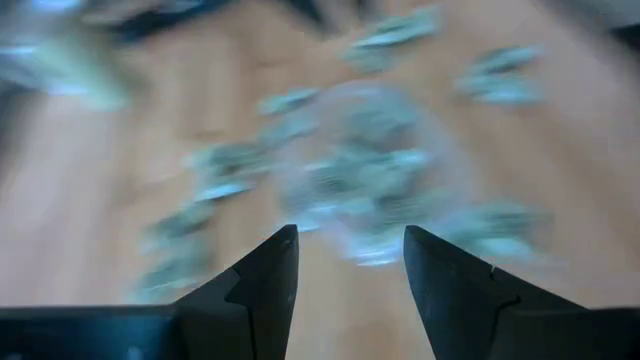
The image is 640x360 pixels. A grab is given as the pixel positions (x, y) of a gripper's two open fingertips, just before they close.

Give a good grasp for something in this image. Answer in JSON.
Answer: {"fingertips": [[497, 46], [513, 118]]}

